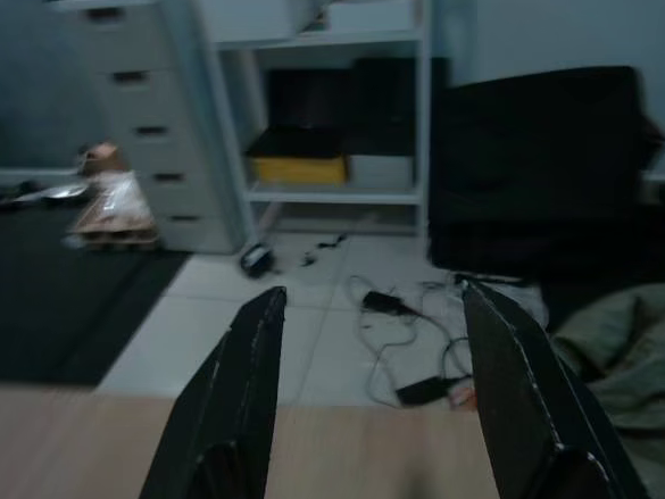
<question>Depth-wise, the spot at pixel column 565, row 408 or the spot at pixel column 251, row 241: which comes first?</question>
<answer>the spot at pixel column 565, row 408</answer>
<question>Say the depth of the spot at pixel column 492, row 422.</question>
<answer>I'd estimate 8.8 centimeters.</answer>
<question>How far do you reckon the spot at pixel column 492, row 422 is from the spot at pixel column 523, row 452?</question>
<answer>They're about 1.3 centimeters apart.</answer>
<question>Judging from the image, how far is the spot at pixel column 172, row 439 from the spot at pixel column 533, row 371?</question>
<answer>Looks like 5.8 centimeters.</answer>
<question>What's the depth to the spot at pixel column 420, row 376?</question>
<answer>102.7 centimeters or so.</answer>
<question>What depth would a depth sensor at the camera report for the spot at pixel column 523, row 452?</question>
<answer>I'd estimate 7.5 centimeters.</answer>
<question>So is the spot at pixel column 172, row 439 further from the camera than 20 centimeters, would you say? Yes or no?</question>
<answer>no</answer>
